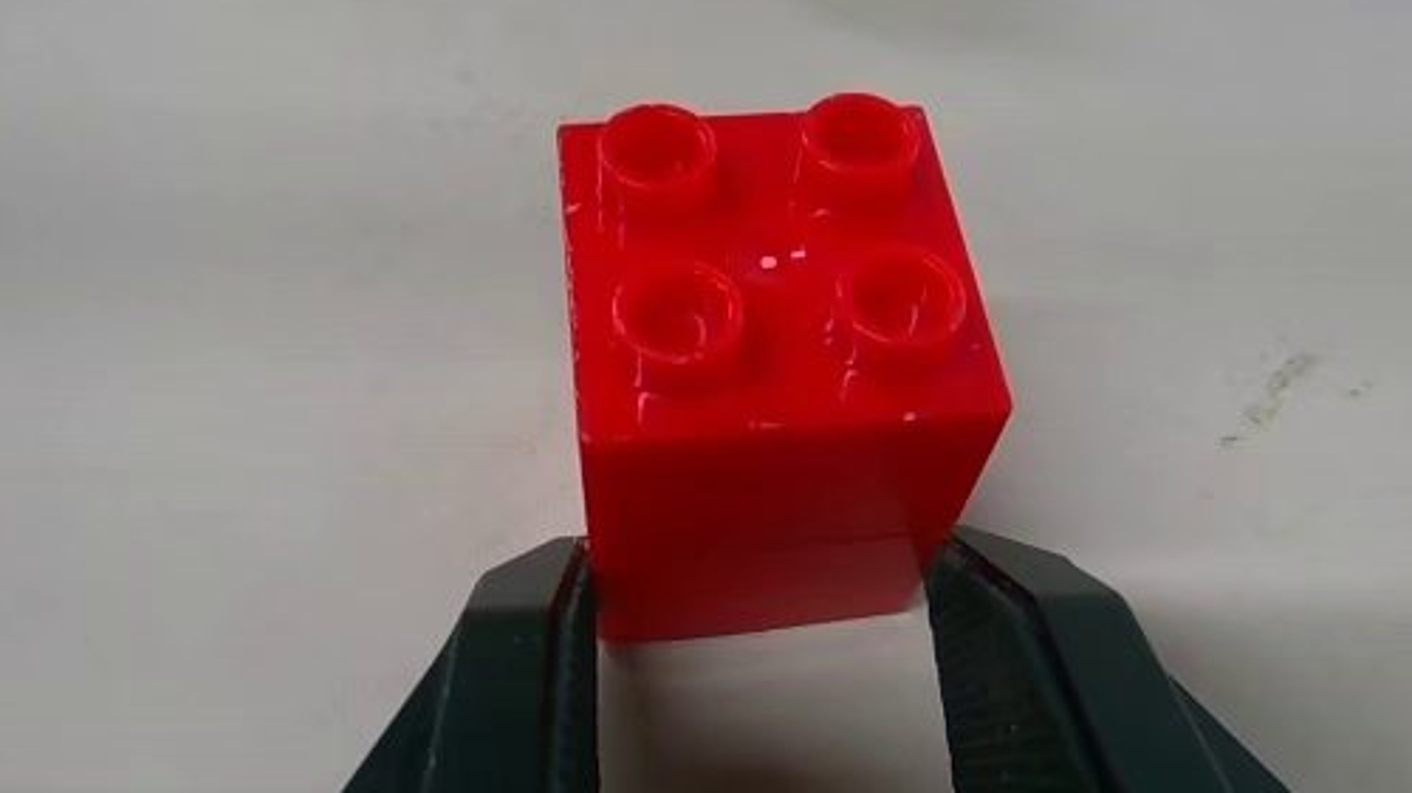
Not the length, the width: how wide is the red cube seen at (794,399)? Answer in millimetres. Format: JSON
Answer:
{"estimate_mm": 30}
